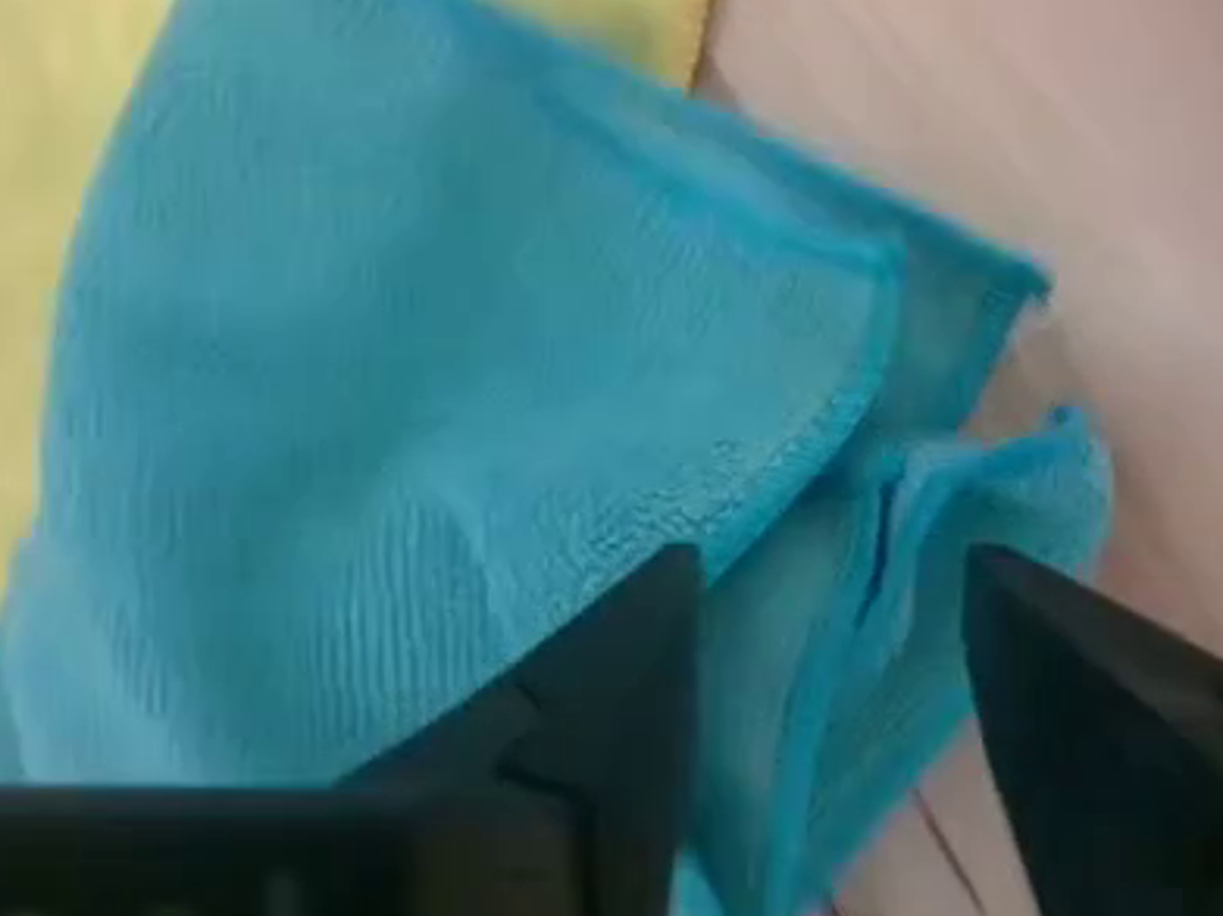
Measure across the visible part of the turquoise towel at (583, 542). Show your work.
Real size: about 14.4 cm
Opposite edges: (60, 302), (958, 715)
Size in pixels = sqrt((958 - 60)^2 + (715 - 302)^2) = 988 px
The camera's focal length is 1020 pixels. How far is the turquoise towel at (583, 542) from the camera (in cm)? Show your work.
Distance = focal length * real size / size in pixels = 1020 * 14.4 / 988 = 14.9 cm
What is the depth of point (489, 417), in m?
0.15
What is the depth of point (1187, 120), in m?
0.15
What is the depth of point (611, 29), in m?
0.17
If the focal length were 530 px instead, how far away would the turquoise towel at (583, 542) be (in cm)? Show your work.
Distance = focal length * real size / size in pixels = 530 * 14.4 / 988 = 7.7 cm
